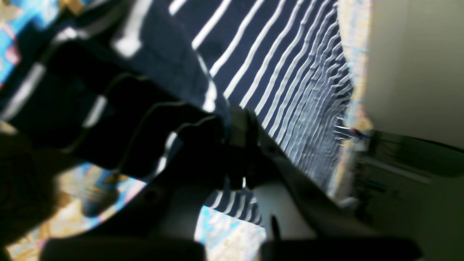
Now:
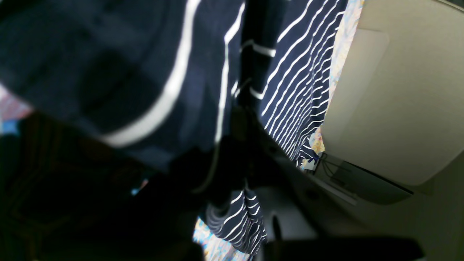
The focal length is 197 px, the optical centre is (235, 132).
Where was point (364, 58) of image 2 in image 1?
[387, 19]
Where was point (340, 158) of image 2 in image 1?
[393, 131]
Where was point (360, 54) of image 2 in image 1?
[380, 16]
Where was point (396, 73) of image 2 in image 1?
[429, 23]
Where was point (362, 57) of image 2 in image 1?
[384, 19]
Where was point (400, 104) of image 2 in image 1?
[446, 56]
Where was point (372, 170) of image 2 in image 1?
[436, 136]
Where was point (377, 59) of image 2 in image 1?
[401, 15]
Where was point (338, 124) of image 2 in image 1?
[379, 96]
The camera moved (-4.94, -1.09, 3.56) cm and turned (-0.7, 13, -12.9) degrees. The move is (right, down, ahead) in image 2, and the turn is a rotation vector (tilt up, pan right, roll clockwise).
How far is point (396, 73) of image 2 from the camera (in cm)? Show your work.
Match in image 1: (429, 23)
Lens distortion: too large to triangulate
Estimated depth ≈ 67.9 cm
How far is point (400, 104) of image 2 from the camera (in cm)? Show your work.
Match in image 1: (446, 56)
Lens distortion: too large to triangulate
Estimated depth ≈ 73.5 cm
